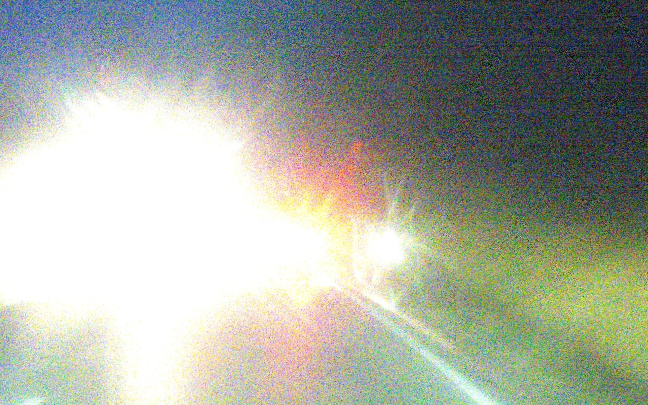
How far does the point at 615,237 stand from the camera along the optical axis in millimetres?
24896

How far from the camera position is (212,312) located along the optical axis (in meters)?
25.1

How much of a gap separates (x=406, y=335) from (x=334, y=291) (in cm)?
507

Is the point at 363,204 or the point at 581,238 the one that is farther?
the point at 581,238

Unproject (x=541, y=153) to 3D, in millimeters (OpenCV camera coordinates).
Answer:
(5017, -1129, 38890)

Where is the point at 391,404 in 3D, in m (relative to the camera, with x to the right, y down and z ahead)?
(0.54, 1.61, 13.43)

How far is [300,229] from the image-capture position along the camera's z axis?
25309 mm

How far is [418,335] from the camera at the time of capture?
20.2 metres

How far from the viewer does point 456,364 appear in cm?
1663

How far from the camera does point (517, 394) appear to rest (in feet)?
41.4

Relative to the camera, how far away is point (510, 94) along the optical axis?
44246mm

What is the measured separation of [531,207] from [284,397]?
25241mm

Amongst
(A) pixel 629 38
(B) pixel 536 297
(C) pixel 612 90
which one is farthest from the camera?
(C) pixel 612 90

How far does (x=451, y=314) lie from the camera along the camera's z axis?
20.5m

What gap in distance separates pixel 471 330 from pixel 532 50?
2506cm

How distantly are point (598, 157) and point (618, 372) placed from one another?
72.3ft

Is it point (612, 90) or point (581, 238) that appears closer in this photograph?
point (581, 238)

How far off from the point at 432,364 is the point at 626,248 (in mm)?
6775

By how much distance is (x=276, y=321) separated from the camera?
83.0ft

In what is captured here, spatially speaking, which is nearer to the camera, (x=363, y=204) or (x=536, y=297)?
(x=536, y=297)

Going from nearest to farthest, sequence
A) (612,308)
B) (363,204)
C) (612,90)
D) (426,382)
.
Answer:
1. (426,382)
2. (612,308)
3. (363,204)
4. (612,90)

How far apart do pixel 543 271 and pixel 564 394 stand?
38.8 ft

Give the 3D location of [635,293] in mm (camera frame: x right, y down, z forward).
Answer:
(3460, 998, 18708)
